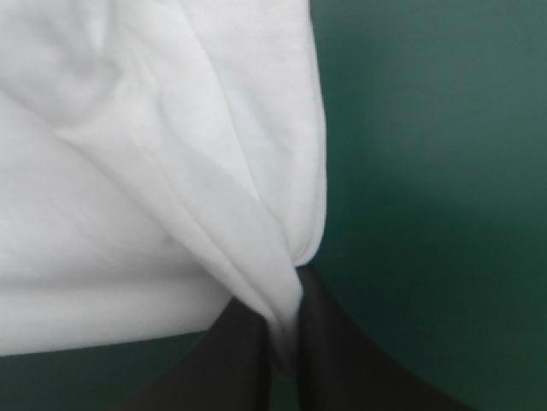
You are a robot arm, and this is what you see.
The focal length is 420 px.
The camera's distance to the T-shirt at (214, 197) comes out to 10.5 centimeters.
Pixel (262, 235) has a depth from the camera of 10.6 centimeters.
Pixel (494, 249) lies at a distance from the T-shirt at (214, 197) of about 7.4 centimeters.
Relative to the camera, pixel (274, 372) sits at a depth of 10.8 centimeters.
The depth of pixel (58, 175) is 11.0 centimeters.
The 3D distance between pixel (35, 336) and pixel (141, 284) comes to 3.7 centimeters.
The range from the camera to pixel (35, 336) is 12.5 centimeters.
